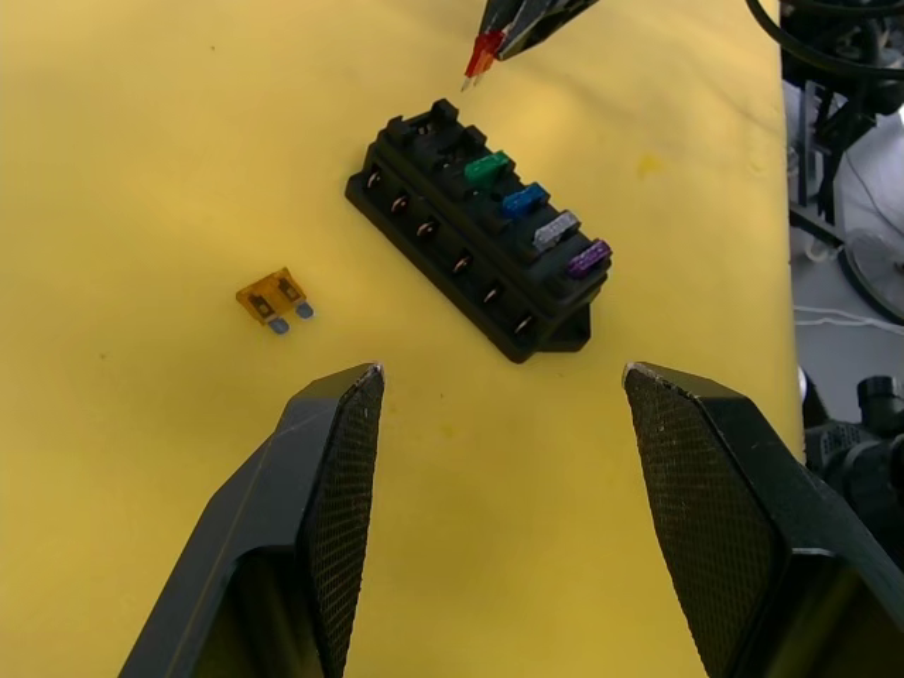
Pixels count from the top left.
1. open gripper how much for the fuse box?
0.051 m, roughly.
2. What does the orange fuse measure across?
Around 0.019 m across.
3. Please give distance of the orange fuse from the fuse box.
~0.072 m
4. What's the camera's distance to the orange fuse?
That's 0.180 m.
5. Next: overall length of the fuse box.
0.108 m, roughly.
